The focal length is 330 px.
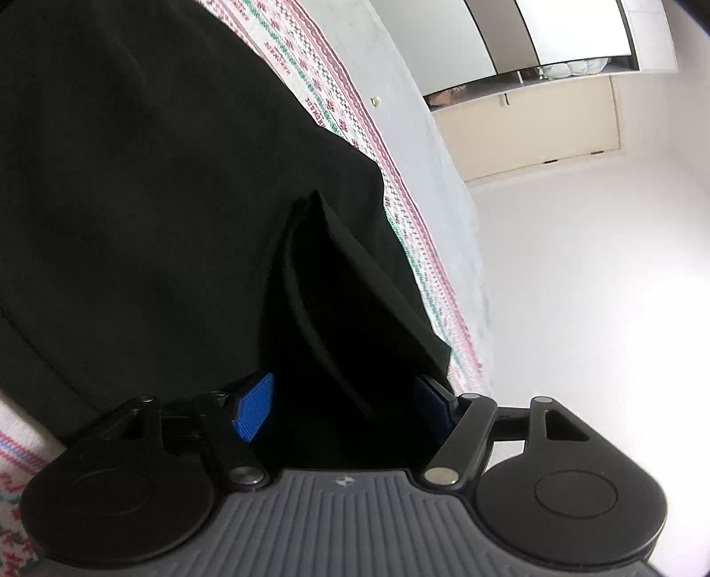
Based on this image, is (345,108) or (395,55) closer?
(345,108)

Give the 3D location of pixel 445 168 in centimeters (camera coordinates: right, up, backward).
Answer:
(33.6, 44.6, -104.9)

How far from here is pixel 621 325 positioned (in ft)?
4.334

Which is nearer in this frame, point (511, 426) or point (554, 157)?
point (511, 426)

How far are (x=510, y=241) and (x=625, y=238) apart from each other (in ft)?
2.912

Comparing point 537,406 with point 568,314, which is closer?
point 537,406

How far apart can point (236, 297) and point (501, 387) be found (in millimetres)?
1703

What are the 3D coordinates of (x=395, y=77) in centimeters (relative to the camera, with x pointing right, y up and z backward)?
(12.4, 59.9, -73.7)

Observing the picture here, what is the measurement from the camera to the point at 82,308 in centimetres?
8.4

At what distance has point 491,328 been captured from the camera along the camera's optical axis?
117.8cm

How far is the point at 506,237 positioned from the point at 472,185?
2.447ft

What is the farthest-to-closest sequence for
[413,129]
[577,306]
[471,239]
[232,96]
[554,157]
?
[554,157], [577,306], [471,239], [413,129], [232,96]

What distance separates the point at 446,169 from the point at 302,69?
90.7cm

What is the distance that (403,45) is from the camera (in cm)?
149.8

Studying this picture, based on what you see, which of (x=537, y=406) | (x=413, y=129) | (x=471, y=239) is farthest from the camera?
(x=471, y=239)

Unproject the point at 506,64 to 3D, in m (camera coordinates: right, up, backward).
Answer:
(0.960, 1.414, -1.433)

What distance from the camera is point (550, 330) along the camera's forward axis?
5.165 feet

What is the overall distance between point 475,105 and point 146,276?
2.684 m

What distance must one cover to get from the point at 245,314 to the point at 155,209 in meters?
0.068

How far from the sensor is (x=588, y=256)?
1.690m

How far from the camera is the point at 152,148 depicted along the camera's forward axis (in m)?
0.112

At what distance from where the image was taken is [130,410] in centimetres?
7.4

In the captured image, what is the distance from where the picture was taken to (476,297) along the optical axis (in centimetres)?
104.5
